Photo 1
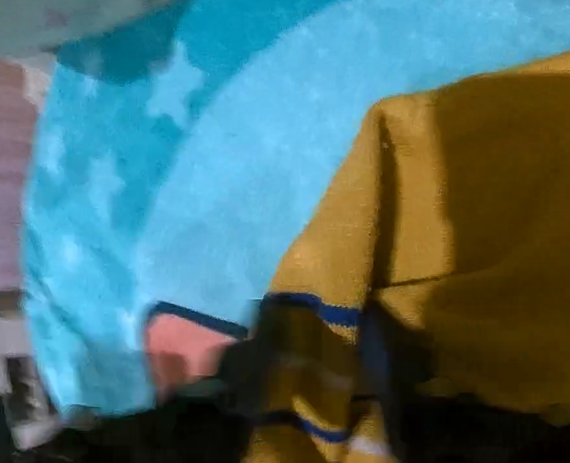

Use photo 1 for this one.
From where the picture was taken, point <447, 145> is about 4.2 inches away.
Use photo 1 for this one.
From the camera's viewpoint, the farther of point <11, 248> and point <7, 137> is point <11, 248>.
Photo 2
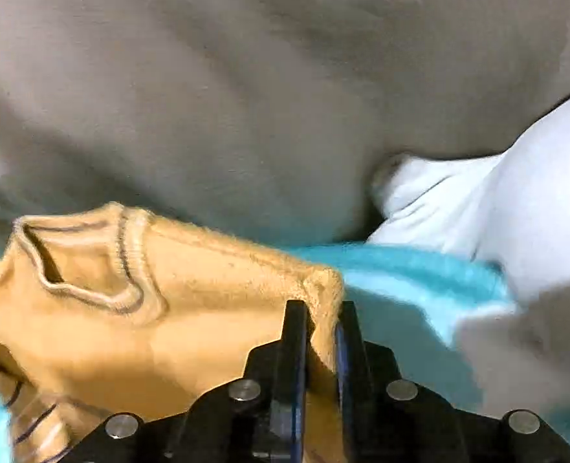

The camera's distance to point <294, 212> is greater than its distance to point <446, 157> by 1.8 inches.
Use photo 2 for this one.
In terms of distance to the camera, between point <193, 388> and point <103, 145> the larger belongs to point <103, 145>.
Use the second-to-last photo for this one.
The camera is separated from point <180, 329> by 8.5 inches.
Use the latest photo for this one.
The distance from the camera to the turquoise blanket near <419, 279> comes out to 9.6 inches.
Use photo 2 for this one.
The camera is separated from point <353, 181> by 10.6 inches.
